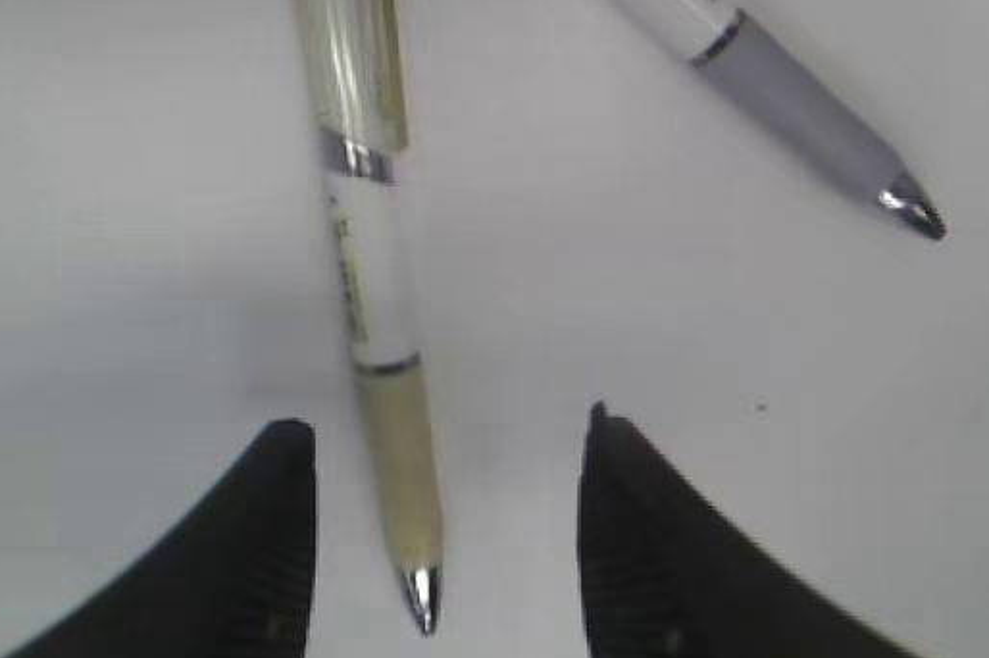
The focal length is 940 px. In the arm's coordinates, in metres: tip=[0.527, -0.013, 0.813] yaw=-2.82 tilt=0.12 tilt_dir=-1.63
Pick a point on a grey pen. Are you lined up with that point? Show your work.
Grey pen: pixel (682, 0)
Where the gripper would land: (432, 343)
Error right in the image ≈ 0.039 m
Error up in the image ≈ 0.060 m
Image right, in the arm's axes = (cos(yaw), sin(yaw)) = (cos(-2.82), sin(-2.82)) = (-0.949, -0.316)
Image up, in the arm's axes = (-sin(yaw), cos(yaw)) = (0.316, -0.949)
Move = error right · image right + error up · image up = 0.039 · (-0.949, -0.316) + 0.060 · (0.316, -0.949) = (-0.018, -0.069) m
Target = tip + move = (0.527, -0.013) + (-0.018, -0.069) = (0.509, -0.082) m
Length of the move = √((-0.018)² + (-0.069)²) = 0.071 m
Lined up (within 0.02 m)? 0.071 ≥ 0.02, so no
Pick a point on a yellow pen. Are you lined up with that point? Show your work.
Yellow pen: pixel (364, 241)
Where the gripper would land: (432, 343)
Error right in the image ≈ -0.012 m
Error up in the image ≈ 0.021 m
Image right, in the arm's axes = (cos(yaw), sin(yaw)) = (cos(-2.82), sin(-2.82)) = (-0.949, -0.316)
Image up, in the arm's axes = (-sin(yaw), cos(yaw)) = (0.316, -0.949)
Move = error right · image right + error up · image up = -0.012 · (-0.949, -0.316) + 0.021 · (0.316, -0.949) = (0.018, -0.016) m
Target = tip + move = (0.527, -0.013) + (0.018, -0.016) = (0.545, -0.029) m
Length of the move = √(0.018² + (-0.016)²) = 0.024 m
Lined up (within 0.02 m)? 0.024 ≥ 0.02, so no
